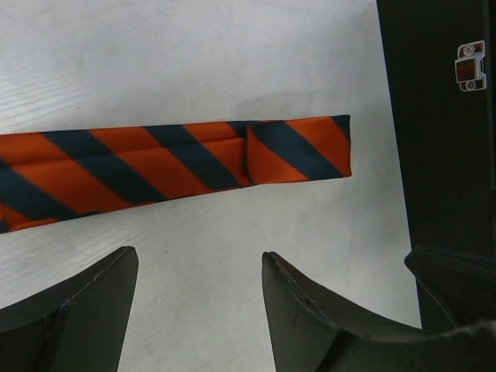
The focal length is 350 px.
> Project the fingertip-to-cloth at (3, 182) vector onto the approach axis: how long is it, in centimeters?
5.1 cm
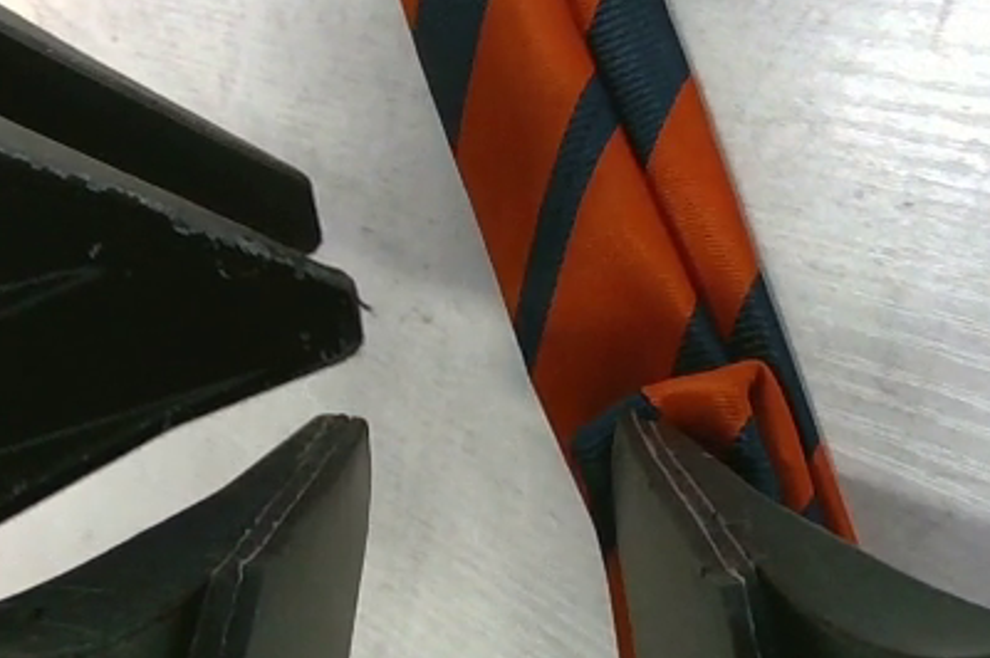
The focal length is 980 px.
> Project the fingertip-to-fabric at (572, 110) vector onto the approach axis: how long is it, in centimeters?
4.2 cm
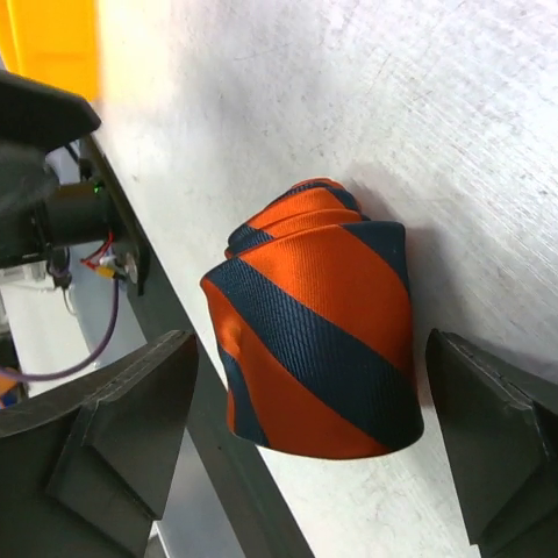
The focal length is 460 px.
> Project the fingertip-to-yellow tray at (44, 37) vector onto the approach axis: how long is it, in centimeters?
31.1 cm
